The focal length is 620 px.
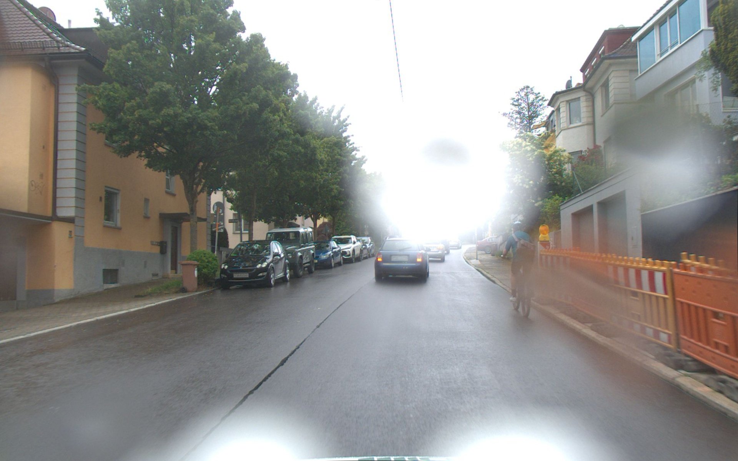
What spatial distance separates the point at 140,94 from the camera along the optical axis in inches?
798

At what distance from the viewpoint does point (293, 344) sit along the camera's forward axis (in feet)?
28.5

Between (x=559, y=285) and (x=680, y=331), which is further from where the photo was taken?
(x=559, y=285)

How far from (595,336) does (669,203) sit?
16.9 ft

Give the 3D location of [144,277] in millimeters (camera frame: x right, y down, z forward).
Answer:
(-9201, 1930, 24809)

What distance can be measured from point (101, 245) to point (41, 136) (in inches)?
156

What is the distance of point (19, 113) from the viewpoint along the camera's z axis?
19.2m

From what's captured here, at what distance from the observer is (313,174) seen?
100 ft

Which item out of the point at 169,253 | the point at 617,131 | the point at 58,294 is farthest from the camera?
the point at 617,131

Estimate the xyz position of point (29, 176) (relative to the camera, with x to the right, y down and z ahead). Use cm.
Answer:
(-1061, -147, 1908)

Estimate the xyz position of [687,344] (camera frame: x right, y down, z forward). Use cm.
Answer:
(352, 127, 700)

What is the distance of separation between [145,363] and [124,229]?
16.8 metres

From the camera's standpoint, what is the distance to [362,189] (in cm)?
4386

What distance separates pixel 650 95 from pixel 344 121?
845 inches

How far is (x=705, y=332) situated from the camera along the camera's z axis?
6.49 metres

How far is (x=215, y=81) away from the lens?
21029 millimetres

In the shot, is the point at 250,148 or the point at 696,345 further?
the point at 250,148

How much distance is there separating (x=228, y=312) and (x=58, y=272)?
28.1ft

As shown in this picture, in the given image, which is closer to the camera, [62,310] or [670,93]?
[62,310]

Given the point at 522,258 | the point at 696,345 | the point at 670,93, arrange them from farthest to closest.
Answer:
the point at 670,93, the point at 522,258, the point at 696,345

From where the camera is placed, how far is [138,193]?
2438cm

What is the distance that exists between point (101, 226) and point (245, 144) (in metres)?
5.65

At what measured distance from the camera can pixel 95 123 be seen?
2125 cm
